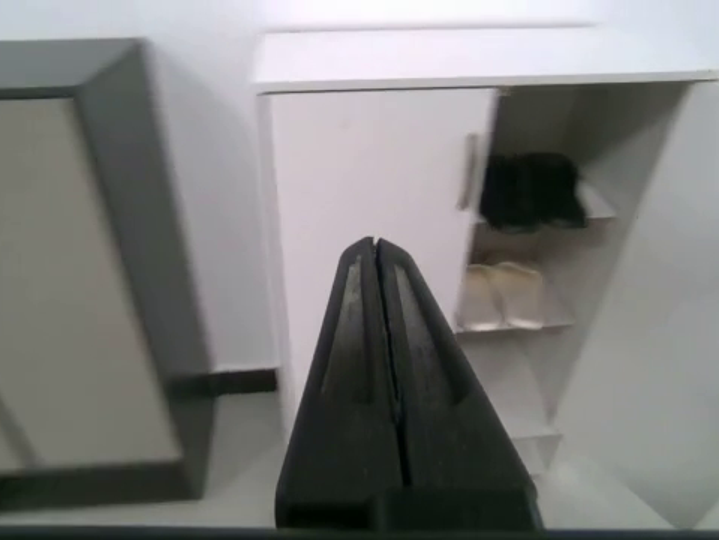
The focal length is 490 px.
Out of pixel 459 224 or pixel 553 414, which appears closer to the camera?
pixel 459 224

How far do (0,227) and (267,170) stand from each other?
29.6 centimetres

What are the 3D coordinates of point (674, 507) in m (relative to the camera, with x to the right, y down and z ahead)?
(0.454, 0.344, 0.750)

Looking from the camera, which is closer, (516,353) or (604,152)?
(604,152)

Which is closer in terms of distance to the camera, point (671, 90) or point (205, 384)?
point (671, 90)

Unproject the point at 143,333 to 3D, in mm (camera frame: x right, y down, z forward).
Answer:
(-281, 82, 636)

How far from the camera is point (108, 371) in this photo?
66.8 centimetres

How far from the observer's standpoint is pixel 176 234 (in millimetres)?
783

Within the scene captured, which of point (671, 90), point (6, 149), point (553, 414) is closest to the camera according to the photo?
point (6, 149)

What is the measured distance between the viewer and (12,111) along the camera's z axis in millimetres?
456

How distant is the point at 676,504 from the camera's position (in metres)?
0.746

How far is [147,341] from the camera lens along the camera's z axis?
0.645m

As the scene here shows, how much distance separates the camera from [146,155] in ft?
2.148

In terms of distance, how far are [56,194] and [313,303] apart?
311 mm

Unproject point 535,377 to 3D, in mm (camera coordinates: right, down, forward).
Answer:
(331, 204, 975)

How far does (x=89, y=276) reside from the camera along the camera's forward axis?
572 mm

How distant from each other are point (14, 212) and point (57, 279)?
0.299ft

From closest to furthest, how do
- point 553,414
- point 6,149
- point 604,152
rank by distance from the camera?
point 6,149 → point 604,152 → point 553,414

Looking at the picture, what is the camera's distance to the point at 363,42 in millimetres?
636

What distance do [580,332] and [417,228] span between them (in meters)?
0.371

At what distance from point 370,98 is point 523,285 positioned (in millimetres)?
486

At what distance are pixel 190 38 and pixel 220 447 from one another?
739 millimetres

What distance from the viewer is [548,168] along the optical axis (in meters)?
0.747
